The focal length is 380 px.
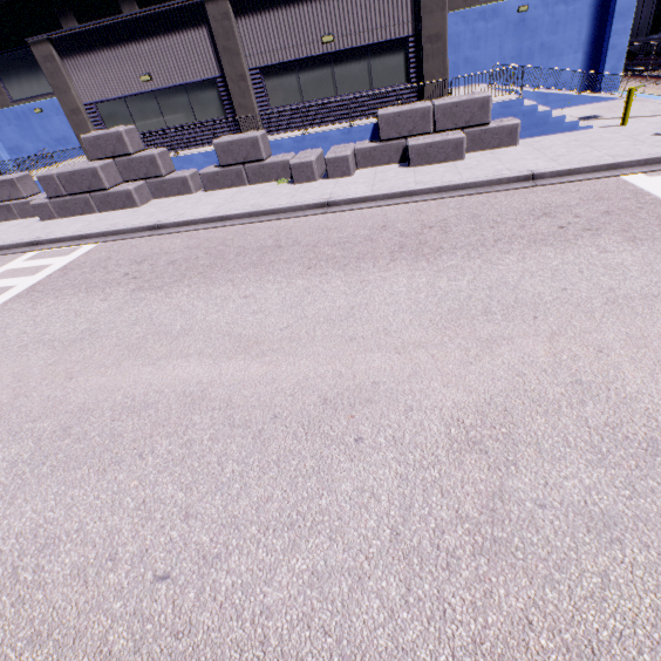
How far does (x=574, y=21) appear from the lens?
18964 millimetres

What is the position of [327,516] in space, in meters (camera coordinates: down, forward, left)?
(1.79, 3.65, 0.02)

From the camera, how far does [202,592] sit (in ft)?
10.9

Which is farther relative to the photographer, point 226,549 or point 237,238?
point 237,238

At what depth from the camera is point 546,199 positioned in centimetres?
923

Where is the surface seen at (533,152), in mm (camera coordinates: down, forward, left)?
(-5895, 12084, -6769)

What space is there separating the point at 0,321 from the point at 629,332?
1246cm

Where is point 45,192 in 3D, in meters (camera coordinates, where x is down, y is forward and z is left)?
(-6.35, 17.76, 13.11)

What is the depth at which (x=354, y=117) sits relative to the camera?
14.6m

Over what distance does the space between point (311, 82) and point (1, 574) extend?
17.5 m

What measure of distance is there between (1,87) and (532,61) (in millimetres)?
33265

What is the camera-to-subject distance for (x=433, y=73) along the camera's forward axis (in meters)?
14.4

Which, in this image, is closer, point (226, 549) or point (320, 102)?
point (226, 549)

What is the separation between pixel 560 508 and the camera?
10.7ft

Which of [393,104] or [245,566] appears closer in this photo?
[245,566]

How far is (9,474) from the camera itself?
195 inches

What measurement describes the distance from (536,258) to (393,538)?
586 centimetres

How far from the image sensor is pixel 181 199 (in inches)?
615

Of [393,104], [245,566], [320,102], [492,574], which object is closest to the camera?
[492,574]

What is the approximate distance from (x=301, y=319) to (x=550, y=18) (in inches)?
935

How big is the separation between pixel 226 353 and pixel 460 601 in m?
4.65

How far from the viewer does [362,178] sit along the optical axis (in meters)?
13.2

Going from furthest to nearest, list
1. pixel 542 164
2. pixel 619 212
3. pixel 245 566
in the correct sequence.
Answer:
1. pixel 542 164
2. pixel 619 212
3. pixel 245 566
